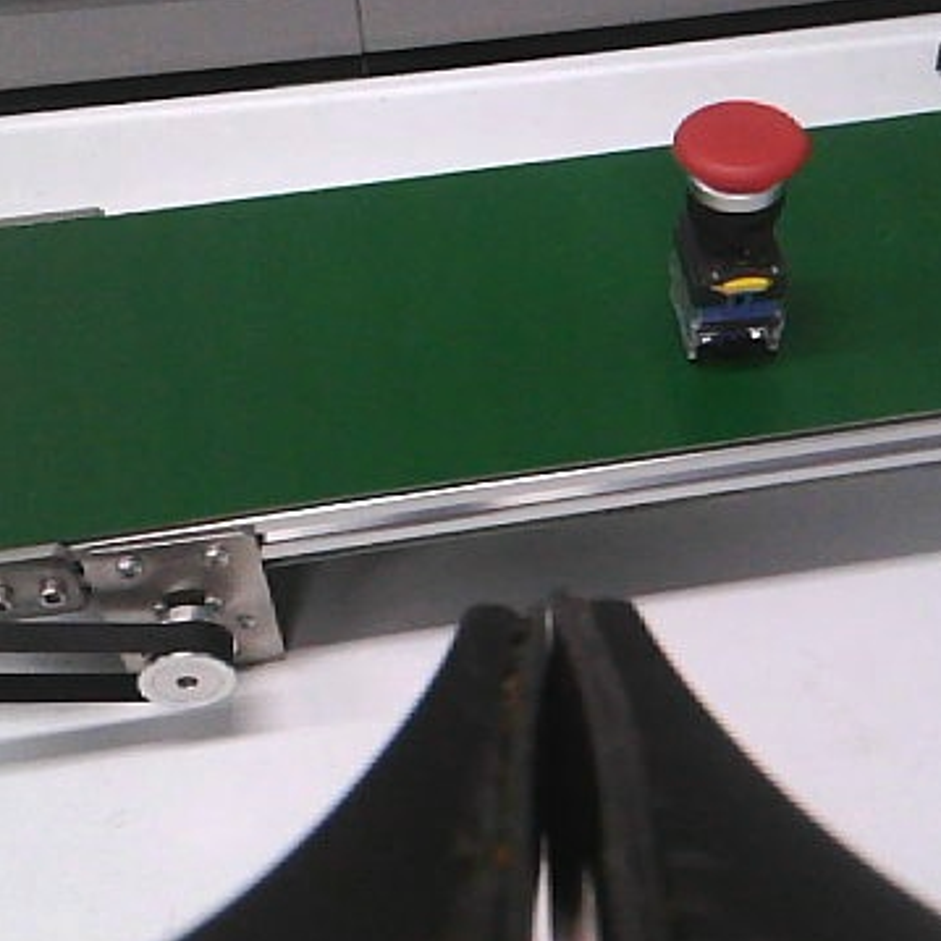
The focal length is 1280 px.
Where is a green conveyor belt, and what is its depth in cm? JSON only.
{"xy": [82, 378], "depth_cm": 41.3}
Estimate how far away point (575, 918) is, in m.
0.097
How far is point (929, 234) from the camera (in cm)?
44.3
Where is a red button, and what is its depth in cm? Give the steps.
Pixel: (740, 148)
Edges: (674, 146), (808, 146)
Apparent span = 808 − 674 = 134 px
Real span ≈ 3.7 cm
Distance from the camera = focal length × real span ÷ apparent span = 1280 × 3.7 ÷ 134 = 35.3 cm
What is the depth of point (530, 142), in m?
0.606
